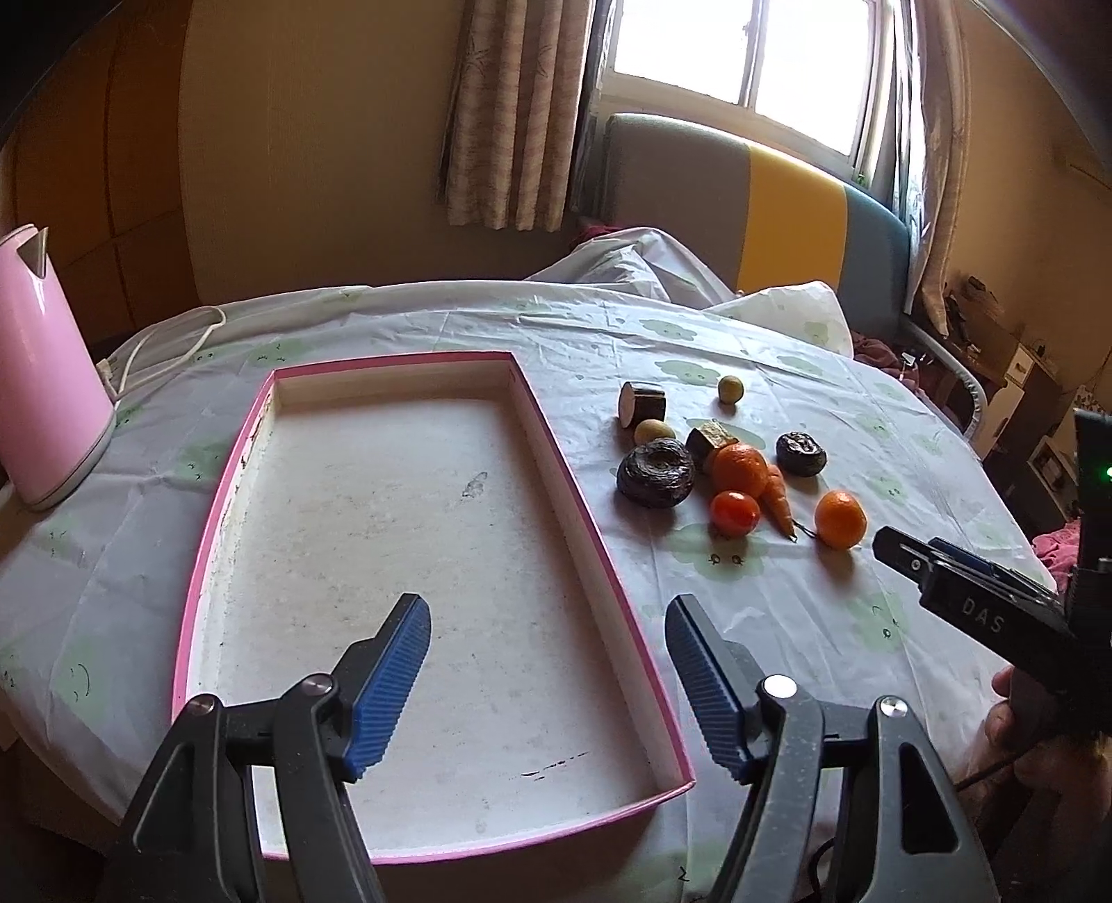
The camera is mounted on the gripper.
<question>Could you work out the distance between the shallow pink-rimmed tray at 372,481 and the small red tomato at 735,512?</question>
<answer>approx. 21.4 centimeters</answer>
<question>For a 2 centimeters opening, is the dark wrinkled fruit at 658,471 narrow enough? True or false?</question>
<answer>false</answer>
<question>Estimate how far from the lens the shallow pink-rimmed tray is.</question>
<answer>approx. 23.8 centimeters</answer>
